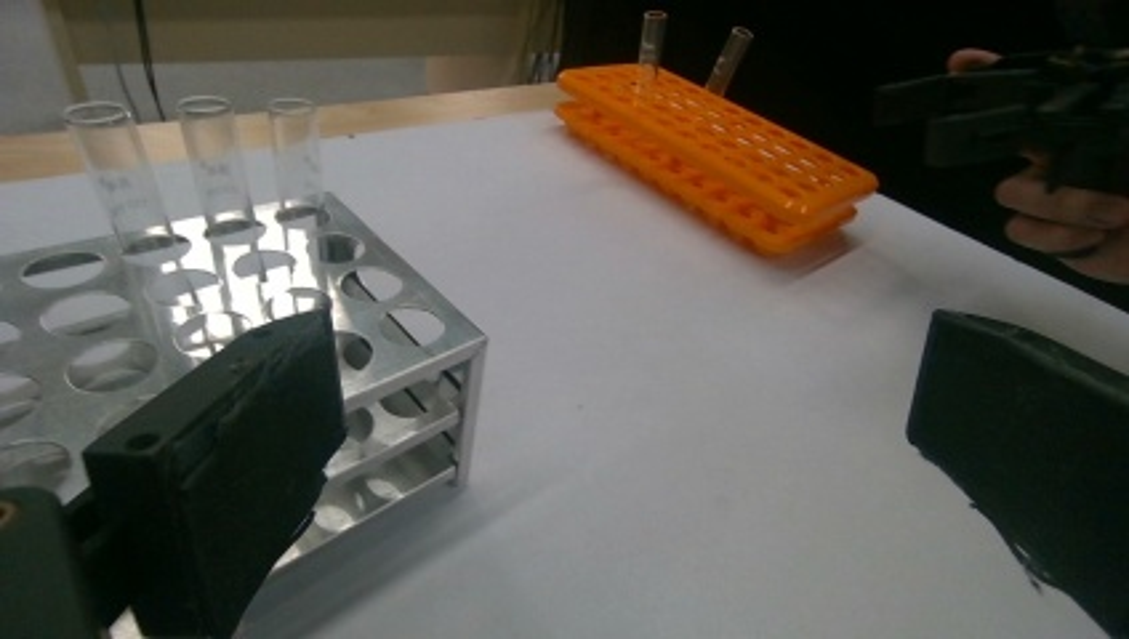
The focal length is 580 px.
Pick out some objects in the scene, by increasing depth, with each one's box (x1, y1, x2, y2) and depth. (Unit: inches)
glass test tube: [64, 101, 173, 256], 6.0 in
glass test tube: [178, 96, 253, 232], 6.7 in
glass test tube: [269, 99, 325, 216], 7.3 in
orange plastic tube rack: [557, 64, 879, 256], 15.0 in
glass test tube: [706, 27, 754, 96], 16.0 in
glass test tube: [636, 11, 666, 93], 16.1 in

